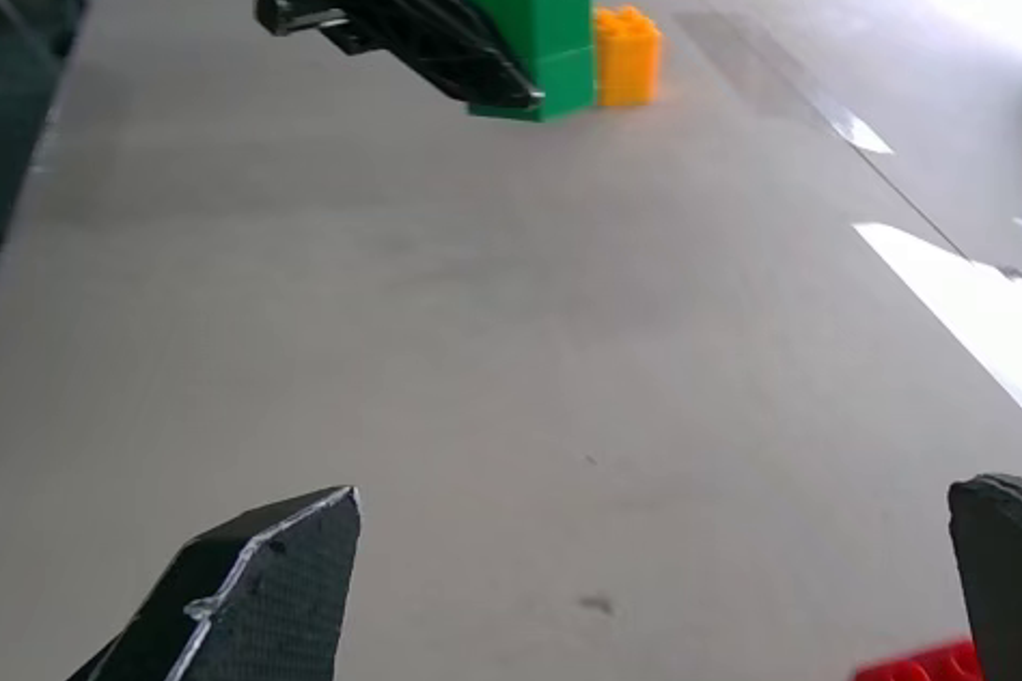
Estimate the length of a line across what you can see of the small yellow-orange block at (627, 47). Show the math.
Physical size ~ 5.0 cm
Opposite edges: (627, 5), (627, 106)
Apparent size = 106 - 5 = 101 px
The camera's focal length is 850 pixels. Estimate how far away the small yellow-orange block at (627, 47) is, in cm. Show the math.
Distance from the camera = focal length * physical size / apparent size = 850 * 5.0 / 101 = 42.1 cm
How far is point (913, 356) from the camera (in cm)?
31.1
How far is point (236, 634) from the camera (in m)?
0.069
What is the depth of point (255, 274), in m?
0.319
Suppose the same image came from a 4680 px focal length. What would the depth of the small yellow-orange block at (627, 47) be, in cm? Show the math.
Distance from the camera = focal length * physical size / apparent size = 4680 * 5.0 / 101 = 231.7 cm
